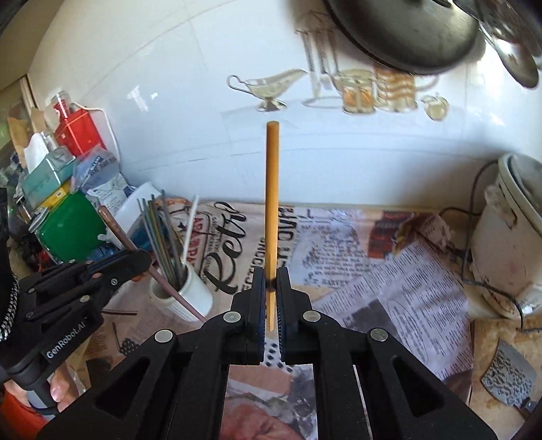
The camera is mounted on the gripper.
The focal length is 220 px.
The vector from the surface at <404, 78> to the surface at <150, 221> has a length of 0.479 m.
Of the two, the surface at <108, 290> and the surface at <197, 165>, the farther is the surface at <197, 165>.
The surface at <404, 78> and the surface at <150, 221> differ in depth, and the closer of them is the surface at <404, 78>.
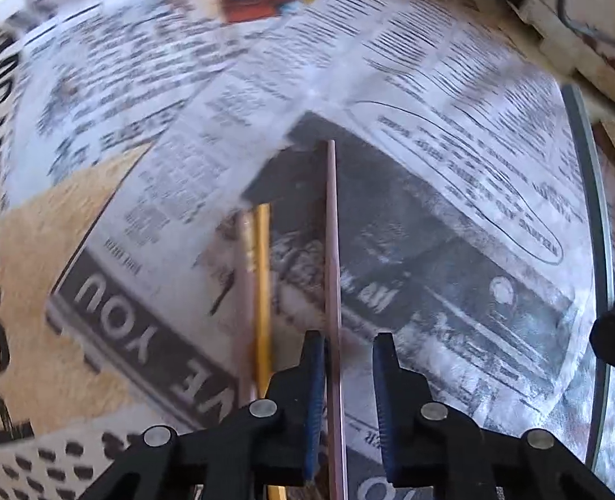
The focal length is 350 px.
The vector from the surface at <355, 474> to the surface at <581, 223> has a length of 0.178 m.
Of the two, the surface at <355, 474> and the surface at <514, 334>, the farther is the surface at <514, 334>.
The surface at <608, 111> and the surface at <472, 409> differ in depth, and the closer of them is the surface at <472, 409>.
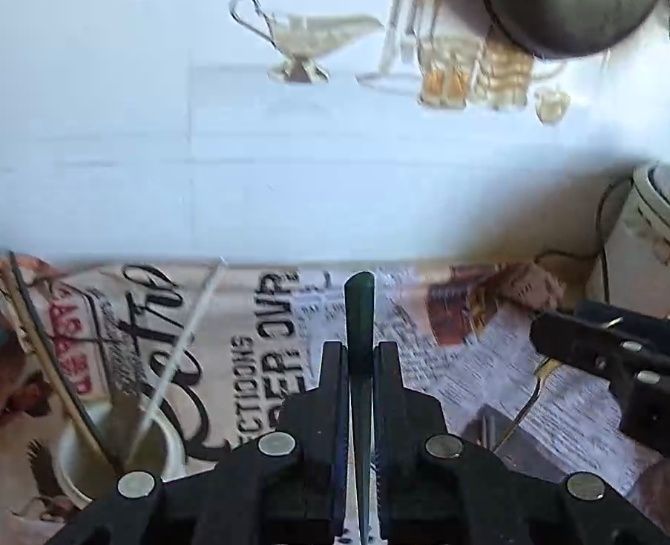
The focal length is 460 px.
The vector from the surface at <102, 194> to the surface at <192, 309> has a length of 0.162 m.
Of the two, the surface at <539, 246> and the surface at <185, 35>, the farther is the surface at <539, 246>.
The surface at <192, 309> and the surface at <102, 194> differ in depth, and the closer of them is the surface at <102, 194>.
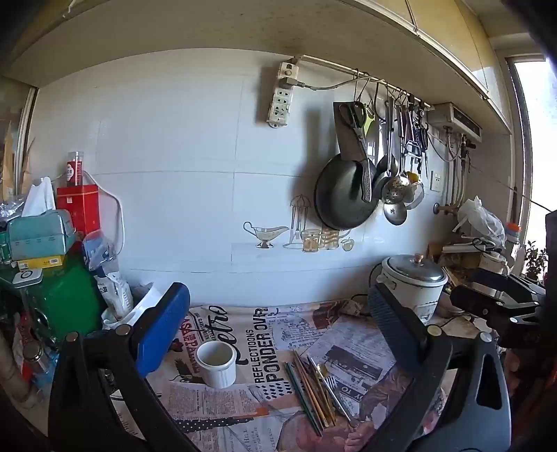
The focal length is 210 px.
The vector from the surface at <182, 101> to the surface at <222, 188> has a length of 0.279 m.
